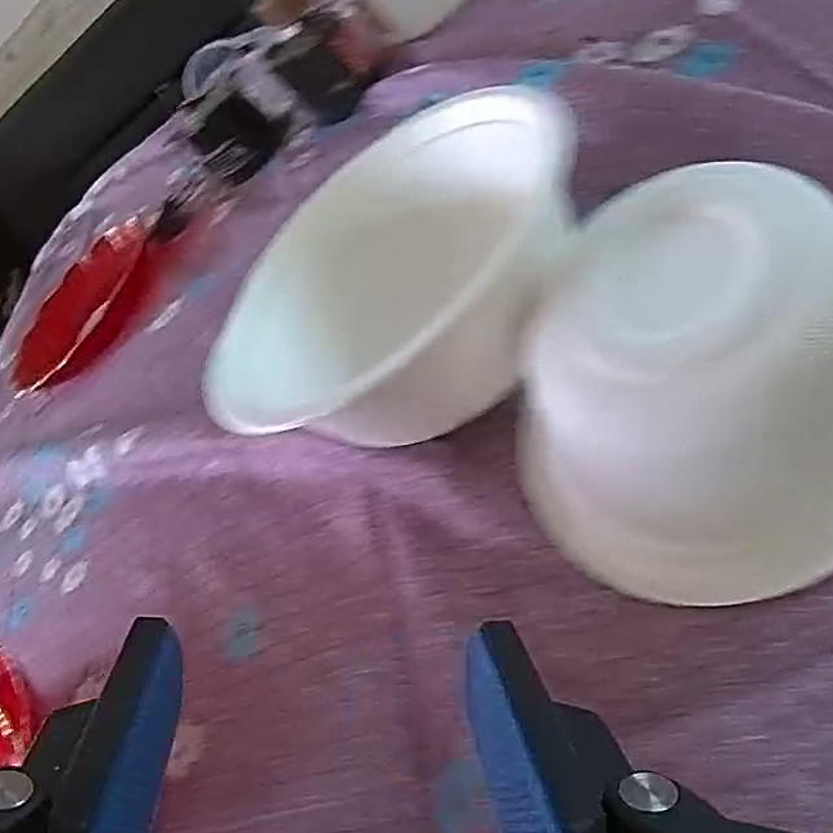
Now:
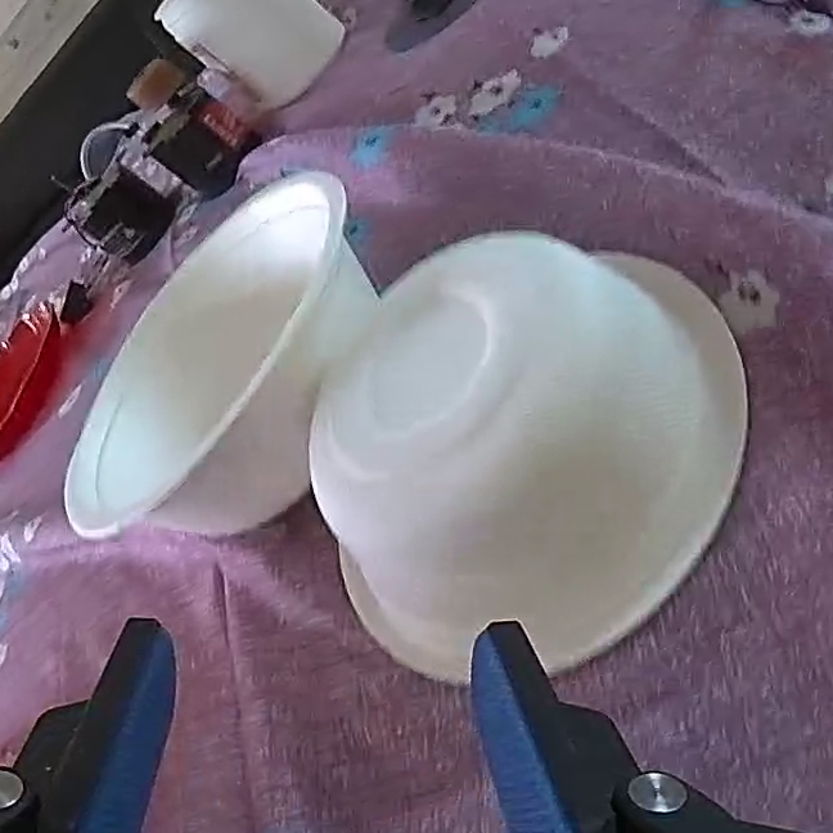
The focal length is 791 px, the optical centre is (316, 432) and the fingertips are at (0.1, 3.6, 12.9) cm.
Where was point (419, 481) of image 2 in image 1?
[679, 386]
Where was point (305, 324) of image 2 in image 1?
[531, 226]
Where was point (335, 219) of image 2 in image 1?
[554, 127]
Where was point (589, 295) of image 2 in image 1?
out of view
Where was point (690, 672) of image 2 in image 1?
out of view
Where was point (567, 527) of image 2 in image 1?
[817, 445]
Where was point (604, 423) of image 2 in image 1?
out of view
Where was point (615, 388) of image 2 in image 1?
out of view
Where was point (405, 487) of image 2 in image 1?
[661, 392]
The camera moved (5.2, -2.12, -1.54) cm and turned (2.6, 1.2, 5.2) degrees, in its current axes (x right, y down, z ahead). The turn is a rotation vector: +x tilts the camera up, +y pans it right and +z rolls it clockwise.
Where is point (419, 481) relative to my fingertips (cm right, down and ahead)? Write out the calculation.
Same point in image 1: (679, 386)
Lens distortion: too large to triangulate
Estimated depth ≈ 17.6 cm
Right of the camera = (x - centre x) · depth / focal length = (419 - 316) · 17.6 / 791 = 2.3 cm
Down from the camera = (y - centre y) · depth / focal length = (481 - 432) · 17.6 / 791 = 1.1 cm
From the fingertips = (right, down, depth) - fingertips = (2.3, 1.1, 17.6) - (0.1, 3.6, 12.9) = (2.2, -2.5, 4.7) cm
Is that point where the fingertips would close? no
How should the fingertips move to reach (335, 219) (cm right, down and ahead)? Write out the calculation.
Same point in image 1: (554, 127)
Lens distortion: too large to triangulate
Estimated depth ≈ 23.9 cm
Right of the camera ≈ 0.6 cm
Down from the camera ≈ -6.6 cm
From the fingertips = (right, down, depth) - fingertips = (0.6, -6.6, 23.9) - (0.1, 3.6, 12.9) = (0.5, -10.2, 11.0) cm
Is that point where the fingertips would close? no
